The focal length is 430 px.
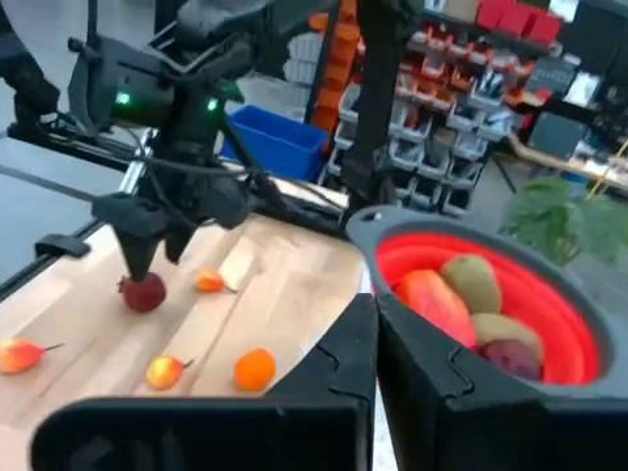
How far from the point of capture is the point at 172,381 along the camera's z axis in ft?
1.379

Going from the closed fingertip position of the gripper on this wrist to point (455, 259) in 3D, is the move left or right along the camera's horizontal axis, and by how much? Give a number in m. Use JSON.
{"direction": "right", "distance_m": 0.111}

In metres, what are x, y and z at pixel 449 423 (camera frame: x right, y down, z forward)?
(0.017, 0.024, 0.052)

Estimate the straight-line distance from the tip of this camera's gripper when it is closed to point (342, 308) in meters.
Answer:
0.492

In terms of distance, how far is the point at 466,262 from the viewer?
1.184 feet

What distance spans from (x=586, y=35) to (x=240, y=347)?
5374 millimetres

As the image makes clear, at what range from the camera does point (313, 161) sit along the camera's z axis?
252.1 cm

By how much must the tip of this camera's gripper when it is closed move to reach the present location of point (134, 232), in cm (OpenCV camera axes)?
(-17.2, -2.2, 26.5)

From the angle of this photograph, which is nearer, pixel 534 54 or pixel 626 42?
pixel 534 54

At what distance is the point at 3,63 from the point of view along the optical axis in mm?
682

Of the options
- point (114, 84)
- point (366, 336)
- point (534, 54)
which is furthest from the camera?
point (534, 54)

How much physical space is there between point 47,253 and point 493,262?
1.753ft

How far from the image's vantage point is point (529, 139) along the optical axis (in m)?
2.217

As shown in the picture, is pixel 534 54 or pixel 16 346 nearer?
pixel 16 346

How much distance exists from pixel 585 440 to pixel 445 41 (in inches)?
98.12

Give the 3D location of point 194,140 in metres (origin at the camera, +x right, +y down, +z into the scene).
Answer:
(-0.115, -0.092, 0.414)

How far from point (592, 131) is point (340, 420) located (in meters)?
3.497

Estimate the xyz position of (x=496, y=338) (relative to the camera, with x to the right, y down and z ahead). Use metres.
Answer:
(0.135, 0.076, 0.303)

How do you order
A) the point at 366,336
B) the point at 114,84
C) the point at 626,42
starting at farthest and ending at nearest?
1. the point at 626,42
2. the point at 114,84
3. the point at 366,336

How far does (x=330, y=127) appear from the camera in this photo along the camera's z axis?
2.923 meters

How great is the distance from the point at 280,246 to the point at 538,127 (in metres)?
2.007

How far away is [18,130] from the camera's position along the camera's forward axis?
76.3cm

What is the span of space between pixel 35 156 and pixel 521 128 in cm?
277.1

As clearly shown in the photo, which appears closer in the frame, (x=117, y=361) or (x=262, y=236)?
(x=117, y=361)

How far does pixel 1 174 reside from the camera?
7.240ft

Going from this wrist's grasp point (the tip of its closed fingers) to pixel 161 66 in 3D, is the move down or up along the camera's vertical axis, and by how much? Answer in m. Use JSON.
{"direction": "up", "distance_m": 0.166}

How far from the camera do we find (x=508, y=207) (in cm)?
62.9
